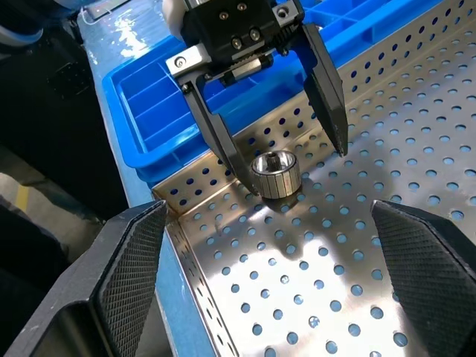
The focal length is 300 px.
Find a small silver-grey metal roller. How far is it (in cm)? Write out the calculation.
Location: (275, 169)
Endpoints: (271, 152), (281, 197)
Size in pixels = √((281 - 271)² + (197 - 152)²) = 46 px
Physical size ≈ 3.4 cm
Depth = focal length × physical size / size in pixels = 300 × 3.4 / 46 = 22.2 cm
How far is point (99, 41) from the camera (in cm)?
73.9
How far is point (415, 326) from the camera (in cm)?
7.8
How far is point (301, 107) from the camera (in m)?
0.241
